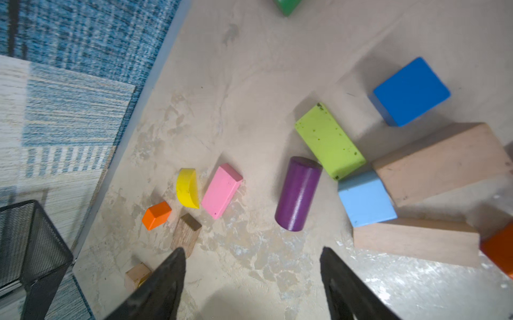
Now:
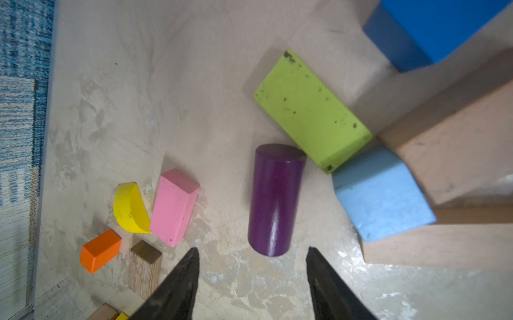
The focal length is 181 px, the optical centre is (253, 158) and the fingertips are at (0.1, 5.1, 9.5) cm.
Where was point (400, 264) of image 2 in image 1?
[378, 251]
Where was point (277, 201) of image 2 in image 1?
[300, 192]
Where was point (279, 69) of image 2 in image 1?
[313, 112]
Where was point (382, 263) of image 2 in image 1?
[366, 249]
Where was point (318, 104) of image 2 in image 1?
[334, 137]
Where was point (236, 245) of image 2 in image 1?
[261, 226]
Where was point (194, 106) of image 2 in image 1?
[250, 124]
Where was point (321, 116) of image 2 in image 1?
[335, 144]
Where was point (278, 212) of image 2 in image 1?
[300, 199]
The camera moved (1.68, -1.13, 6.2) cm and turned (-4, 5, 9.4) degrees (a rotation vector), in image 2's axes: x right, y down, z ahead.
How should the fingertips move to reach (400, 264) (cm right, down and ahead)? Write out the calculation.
In image 1: (378, 251)
Lens distortion: small
Corrected for the turn = (378, 251) rotated by (4, -5, -9.4) degrees = (364, 213)
Disparity in y = 213 - 264 = -51 px
Pixels from centre = 213 - 158 = 55 px
Depth = (focal length * move down - pixels from centre * move ahead) / disparity = (181 * (-1.13) - 55 * 6.2) / (-51) = (-204.53 - 341) / (-51) = -545.53 / (-51) = 10.7 cm
Right of the camera ~ 8.7 cm
Down from the camera ~ 5.9 cm
From the fingertips = (right, down, depth) - fingertips = (8.7, 5.9, 10.7) - (0.1, 5.1, 9.5) = (8.6, 0.8, 1.2) cm
Between the fingers? no
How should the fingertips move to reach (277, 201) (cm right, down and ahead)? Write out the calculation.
In image 1: (300, 192)
Lens distortion: small
Corrected for the turn = (300, 192) rotated by (4, -5, -9.4) degrees = (287, 172)
Disparity in y = 172 - 201 = -29 px
Pixels from centre = 172 - 158 = 14 px
Depth = (focal length * move down - pixels from centre * move ahead) / disparity = (181 * (-1.13) - 14 * 6.2) / (-29) = (-204.53 - 86.8) / (-29) = -291.33 / (-29) = 10.0 cm
Right of the camera ~ 1.4 cm
Down from the camera ~ 2.2 cm
From the fingertips = (right, down, depth) - fingertips = (1.4, 2.2, 10.0) - (0.1, 5.1, 9.5) = (1.3, -2.9, 0.5) cm
Between the fingers? no
